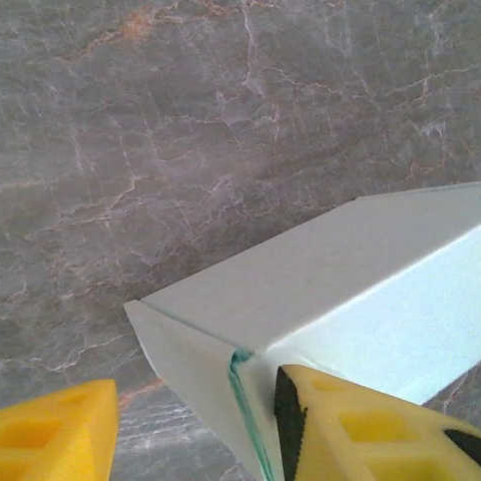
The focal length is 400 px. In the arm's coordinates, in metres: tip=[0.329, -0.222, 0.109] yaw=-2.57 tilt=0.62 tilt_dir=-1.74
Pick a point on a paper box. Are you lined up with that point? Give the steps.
Paper box: pixel (356, 287)
Spot straight below the gripper: (106, 317)
Offset right in the picture ≈ 0.050 m
Offset up in the picture ≈ 0.022 m
Picture right, in the arm's axes = (cos(yaw), sin(yaw)) = (cos(-2.57), sin(-2.57)) = (-0.841, -0.541)
Picture up, in the arm's axes = (-sin(yaw), cos(yaw)) = (0.541, -0.841)
Move = offset right × picture right + offset up × picture up = 0.050 × (-0.841, -0.541) + 0.022 × (0.541, -0.841) = (-0.030, -0.046) m
New position = tip + move = (0.329, -0.222) + (-0.030, -0.046) = (0.299, -0.268) m
Distance to move = √((-0.030)² + (-0.046)²) = 0.055 m
Lined up (within 0.02 m)? 0.055 ≥ 0.02, so no
